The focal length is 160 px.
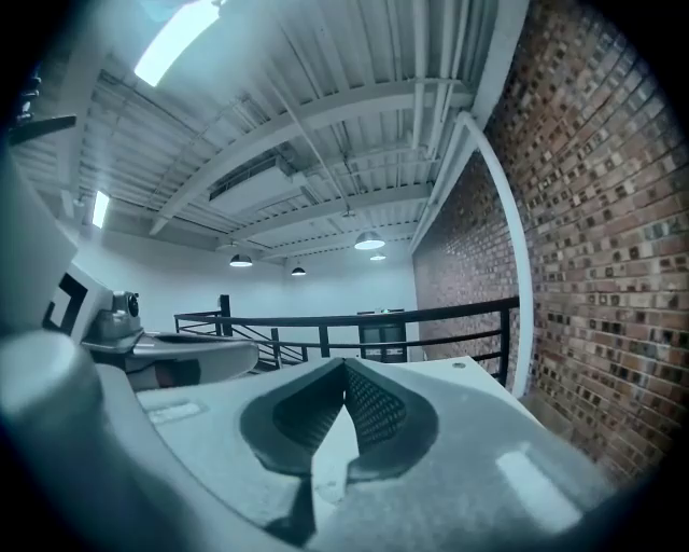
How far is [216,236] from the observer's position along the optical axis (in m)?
3.91

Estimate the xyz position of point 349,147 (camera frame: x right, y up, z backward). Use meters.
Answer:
(0.045, 1.770, -1.871)

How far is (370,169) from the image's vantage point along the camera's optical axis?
1.94 metres

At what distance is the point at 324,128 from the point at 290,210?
2122mm

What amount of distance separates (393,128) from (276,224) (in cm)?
296.2

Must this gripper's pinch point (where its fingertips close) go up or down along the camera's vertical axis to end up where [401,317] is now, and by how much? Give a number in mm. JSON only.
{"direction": "down", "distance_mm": 237}

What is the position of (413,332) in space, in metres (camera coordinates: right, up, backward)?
(2.897, -2.369, -6.450)

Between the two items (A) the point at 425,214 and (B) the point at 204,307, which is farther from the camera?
(B) the point at 204,307

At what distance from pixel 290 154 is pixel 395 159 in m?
1.54

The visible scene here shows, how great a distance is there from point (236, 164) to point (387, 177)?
235.2 cm

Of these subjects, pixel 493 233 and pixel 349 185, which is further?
pixel 349 185

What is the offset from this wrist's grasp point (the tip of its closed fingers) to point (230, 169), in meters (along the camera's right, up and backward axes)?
(-1.387, 1.353, -1.409)

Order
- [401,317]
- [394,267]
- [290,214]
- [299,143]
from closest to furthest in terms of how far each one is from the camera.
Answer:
[401,317] → [299,143] → [290,214] → [394,267]

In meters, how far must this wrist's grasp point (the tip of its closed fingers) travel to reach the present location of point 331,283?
6.42

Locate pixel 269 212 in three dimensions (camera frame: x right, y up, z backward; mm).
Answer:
(-1733, 1457, -3356)

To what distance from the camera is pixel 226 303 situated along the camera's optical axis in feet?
10.36

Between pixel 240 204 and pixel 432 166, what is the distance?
324.8cm

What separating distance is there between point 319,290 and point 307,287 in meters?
0.53

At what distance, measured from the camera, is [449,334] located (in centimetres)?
264.8

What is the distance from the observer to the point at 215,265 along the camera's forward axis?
4159 mm

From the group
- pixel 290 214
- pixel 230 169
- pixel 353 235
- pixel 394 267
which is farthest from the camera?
pixel 394 267

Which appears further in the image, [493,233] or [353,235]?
[353,235]

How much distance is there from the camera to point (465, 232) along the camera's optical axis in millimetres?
1798

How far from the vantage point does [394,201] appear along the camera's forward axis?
287.3 centimetres

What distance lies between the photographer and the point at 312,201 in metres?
3.15

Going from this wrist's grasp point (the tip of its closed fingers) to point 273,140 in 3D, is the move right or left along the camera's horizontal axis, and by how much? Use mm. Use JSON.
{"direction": "left", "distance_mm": 726}

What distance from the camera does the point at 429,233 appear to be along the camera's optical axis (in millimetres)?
3610
